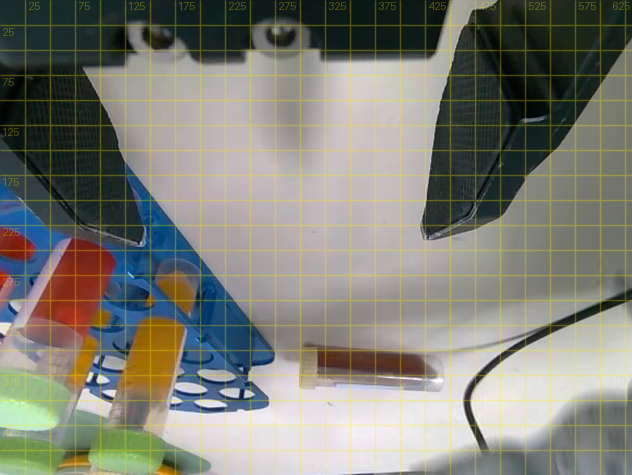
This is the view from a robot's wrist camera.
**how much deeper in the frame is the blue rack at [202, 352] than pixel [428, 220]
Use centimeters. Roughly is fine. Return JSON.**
{"answer_cm": 18}

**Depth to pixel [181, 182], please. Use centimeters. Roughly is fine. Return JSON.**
{"answer_cm": 22}

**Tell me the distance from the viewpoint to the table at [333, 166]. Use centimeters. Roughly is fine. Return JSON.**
{"answer_cm": 20}

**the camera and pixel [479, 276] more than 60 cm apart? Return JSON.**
{"answer": false}

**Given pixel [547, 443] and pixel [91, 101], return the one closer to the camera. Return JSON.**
{"answer": "pixel [91, 101]"}

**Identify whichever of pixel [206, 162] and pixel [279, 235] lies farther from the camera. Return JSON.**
{"answer": "pixel [279, 235]"}

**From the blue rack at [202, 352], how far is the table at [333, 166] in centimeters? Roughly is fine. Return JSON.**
{"answer_cm": 15}

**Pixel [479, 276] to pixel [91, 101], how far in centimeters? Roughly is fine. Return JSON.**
{"answer_cm": 24}

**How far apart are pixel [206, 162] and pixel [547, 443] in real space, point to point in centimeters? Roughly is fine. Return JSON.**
{"answer_cm": 20}

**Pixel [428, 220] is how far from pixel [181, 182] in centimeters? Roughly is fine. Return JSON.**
{"answer_cm": 15}

